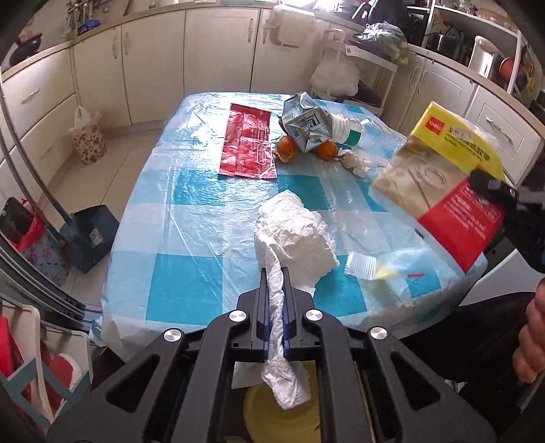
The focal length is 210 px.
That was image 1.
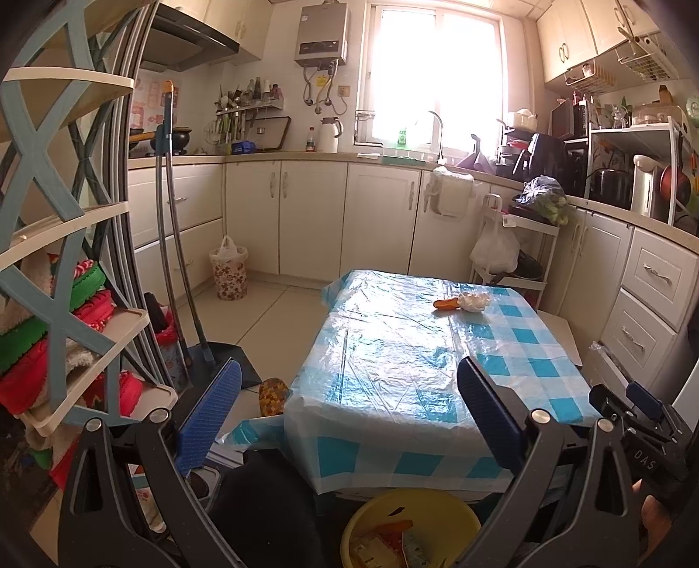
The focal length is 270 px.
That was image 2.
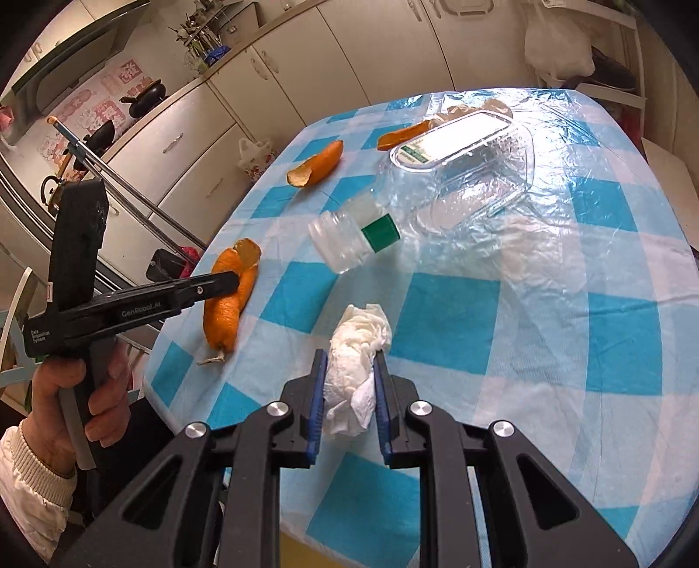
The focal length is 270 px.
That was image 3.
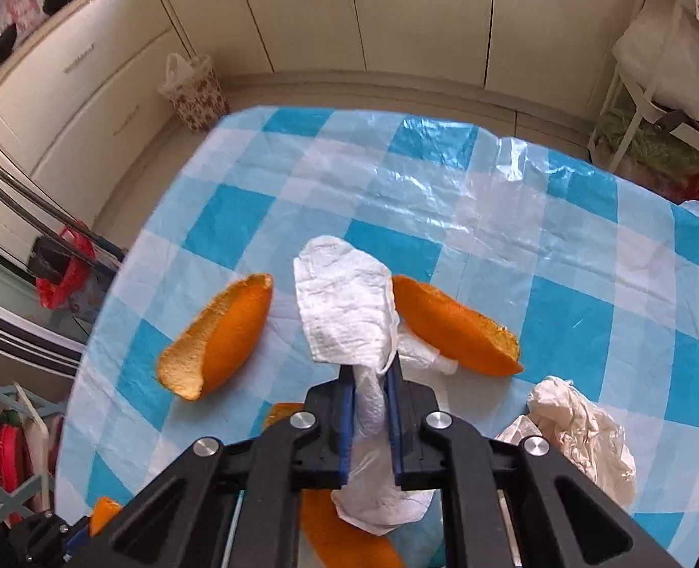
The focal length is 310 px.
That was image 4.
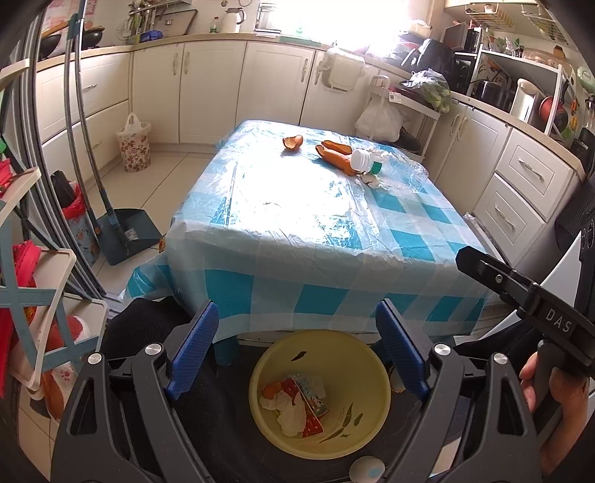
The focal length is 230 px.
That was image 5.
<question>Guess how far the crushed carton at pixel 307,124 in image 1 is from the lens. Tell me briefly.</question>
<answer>I'd say 220 millimetres.</answer>
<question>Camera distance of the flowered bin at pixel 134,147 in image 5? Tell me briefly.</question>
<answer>Depth: 965 millimetres.</answer>
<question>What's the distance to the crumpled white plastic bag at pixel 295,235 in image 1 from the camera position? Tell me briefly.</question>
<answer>Maybe 130 millimetres.</answer>
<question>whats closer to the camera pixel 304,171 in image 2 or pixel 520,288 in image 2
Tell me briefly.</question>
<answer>Pixel 520,288 in image 2 is closest.</answer>
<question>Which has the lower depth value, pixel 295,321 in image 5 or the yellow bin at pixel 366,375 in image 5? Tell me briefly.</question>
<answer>Pretty sure it's pixel 295,321 in image 5.</answer>
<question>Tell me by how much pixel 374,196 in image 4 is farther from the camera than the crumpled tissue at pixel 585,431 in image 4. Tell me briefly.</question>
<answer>It's 96 millimetres deeper.</answer>
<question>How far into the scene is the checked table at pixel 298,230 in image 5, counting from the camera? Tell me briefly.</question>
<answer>Estimated at 251 millimetres.</answer>
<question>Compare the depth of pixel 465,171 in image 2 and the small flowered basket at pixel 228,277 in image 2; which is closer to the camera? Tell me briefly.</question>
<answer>Pixel 465,171 in image 2 is closer to the camera.</answer>
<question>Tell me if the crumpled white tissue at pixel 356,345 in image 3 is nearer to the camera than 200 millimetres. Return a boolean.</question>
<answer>True</answer>
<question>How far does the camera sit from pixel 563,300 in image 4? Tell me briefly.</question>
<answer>The camera is 135 millimetres from pixel 563,300 in image 4.</answer>
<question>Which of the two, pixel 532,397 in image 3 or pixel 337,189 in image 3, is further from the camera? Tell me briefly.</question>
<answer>The farther one is pixel 337,189 in image 3.</answer>
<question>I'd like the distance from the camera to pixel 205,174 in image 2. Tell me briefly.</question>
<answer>Looks like 1233 millimetres.</answer>
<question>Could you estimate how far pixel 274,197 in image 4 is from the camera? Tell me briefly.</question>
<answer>Approximately 196 millimetres.</answer>
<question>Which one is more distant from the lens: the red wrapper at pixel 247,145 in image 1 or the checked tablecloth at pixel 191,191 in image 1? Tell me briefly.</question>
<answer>The red wrapper is the farther one.</answer>
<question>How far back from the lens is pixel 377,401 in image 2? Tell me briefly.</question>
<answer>About 313 millimetres from the camera.</answer>
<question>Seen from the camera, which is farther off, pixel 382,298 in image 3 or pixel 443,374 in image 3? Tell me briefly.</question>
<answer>That would be pixel 382,298 in image 3.</answer>
